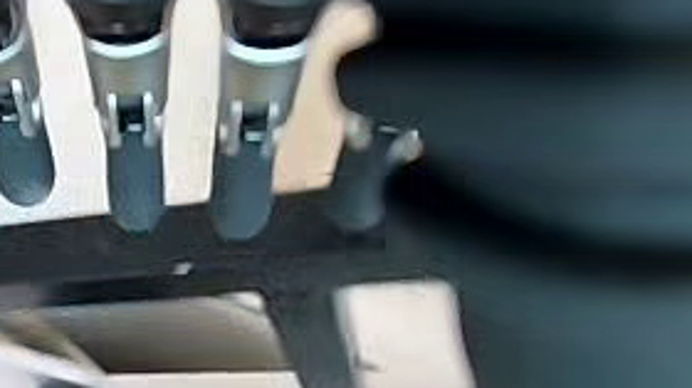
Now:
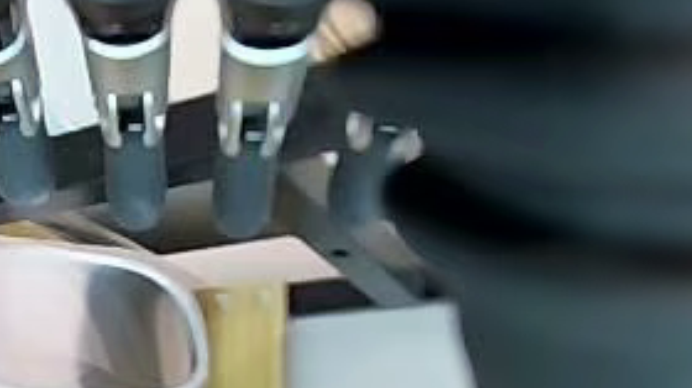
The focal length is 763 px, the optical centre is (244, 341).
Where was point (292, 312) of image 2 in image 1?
out of view
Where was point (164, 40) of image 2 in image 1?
on the gripper
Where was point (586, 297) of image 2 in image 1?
on the gripper
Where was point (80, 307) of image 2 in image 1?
out of view
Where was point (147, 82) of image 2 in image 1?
on the gripper
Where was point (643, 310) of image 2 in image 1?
on the gripper
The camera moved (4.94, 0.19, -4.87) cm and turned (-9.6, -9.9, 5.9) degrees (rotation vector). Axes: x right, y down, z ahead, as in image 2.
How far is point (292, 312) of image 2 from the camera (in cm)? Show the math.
Match in image 1: out of view, so can't triangulate
Depth by eye ≈ 51.9 cm
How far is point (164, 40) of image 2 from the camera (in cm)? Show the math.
Match in image 1: it moves with the camera, so can't triangulate
Depth by eye ≈ 12.5 cm
